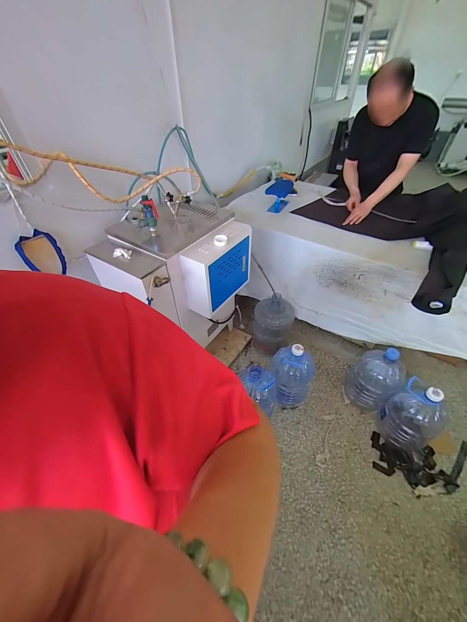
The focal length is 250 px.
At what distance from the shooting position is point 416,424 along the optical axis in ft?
4.783

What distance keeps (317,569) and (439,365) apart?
1492 millimetres

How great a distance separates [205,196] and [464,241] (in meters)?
1.434

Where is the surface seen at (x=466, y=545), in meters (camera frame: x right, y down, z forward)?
(1.016, 1.026, 1.080)

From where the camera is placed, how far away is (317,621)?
937mm

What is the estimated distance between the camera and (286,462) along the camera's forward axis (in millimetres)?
1327

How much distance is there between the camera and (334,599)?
38.28 inches

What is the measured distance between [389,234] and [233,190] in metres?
1.225

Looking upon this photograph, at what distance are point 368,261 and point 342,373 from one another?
2.767ft

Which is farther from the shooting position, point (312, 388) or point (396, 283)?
point (312, 388)

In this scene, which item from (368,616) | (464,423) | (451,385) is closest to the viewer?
(368,616)

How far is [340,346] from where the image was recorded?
1.881m

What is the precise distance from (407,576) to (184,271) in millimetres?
1589

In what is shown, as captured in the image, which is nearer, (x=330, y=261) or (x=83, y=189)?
(x=83, y=189)

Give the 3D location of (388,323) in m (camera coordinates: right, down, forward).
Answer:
(0.851, 0.068, 1.354)

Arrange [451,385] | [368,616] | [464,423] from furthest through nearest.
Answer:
[451,385] > [464,423] > [368,616]

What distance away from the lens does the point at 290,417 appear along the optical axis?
4.942 ft

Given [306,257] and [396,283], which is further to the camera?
[306,257]

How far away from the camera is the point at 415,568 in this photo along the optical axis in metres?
1.033

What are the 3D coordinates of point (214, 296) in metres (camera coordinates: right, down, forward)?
(-0.094, -0.071, 1.229)

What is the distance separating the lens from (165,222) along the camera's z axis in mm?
1231

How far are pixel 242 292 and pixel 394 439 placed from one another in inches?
49.44

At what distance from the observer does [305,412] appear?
5.014 feet
